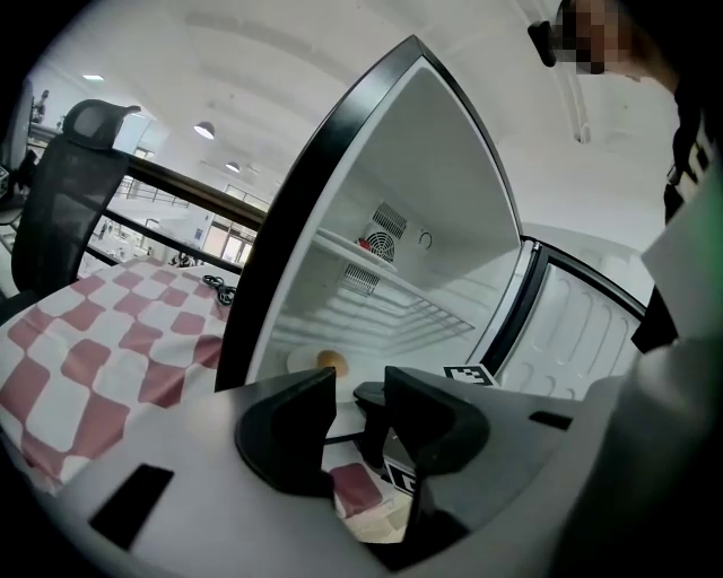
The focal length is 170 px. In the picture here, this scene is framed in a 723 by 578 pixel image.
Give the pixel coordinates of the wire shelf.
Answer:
(384, 287)

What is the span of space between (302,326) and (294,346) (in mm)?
42

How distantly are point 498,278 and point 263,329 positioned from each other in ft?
1.312

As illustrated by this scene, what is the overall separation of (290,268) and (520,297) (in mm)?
376

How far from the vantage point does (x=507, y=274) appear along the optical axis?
28.2 cm

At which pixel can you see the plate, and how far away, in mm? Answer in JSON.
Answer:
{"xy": [304, 358], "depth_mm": 301}

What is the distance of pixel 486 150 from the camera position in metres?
0.140

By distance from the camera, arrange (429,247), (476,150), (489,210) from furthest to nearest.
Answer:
1. (429,247)
2. (489,210)
3. (476,150)

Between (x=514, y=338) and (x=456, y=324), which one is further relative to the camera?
(x=456, y=324)

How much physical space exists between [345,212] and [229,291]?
1.364 feet

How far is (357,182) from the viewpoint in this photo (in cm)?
28.7

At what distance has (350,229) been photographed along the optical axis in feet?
1.030

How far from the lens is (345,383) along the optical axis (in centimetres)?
29.0

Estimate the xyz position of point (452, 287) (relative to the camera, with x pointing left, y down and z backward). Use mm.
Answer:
(-214, 1, -372)

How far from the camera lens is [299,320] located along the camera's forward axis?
0.328 metres

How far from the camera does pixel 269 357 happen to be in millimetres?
257

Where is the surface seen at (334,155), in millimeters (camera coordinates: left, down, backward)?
(15, -76, -84)

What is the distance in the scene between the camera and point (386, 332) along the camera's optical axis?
45.4 centimetres

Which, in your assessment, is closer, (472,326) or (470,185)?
(470,185)
